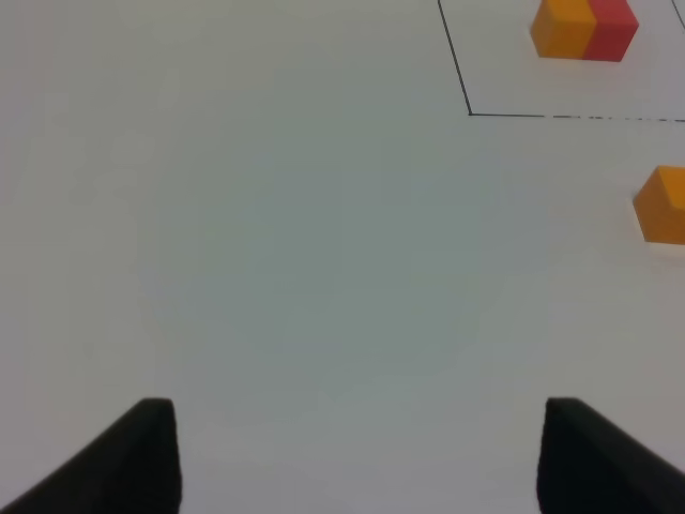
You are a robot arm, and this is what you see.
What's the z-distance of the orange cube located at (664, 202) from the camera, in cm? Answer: Somewhere near 45.3 cm.
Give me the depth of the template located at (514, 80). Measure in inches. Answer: Its depth is about 22.2 in.
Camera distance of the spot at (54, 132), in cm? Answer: 46.5 cm.
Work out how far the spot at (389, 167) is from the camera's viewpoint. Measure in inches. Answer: I'd estimate 19.0 in.
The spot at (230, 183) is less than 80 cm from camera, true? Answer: yes
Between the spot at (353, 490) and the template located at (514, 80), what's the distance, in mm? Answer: 383 mm
